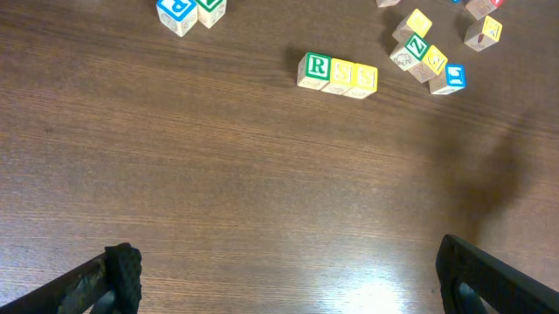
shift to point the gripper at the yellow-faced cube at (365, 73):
103 mm to the right, 14 mm up
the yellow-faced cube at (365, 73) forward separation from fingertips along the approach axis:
277 mm
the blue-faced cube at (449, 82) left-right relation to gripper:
right
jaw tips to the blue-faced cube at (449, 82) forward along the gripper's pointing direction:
306 mm
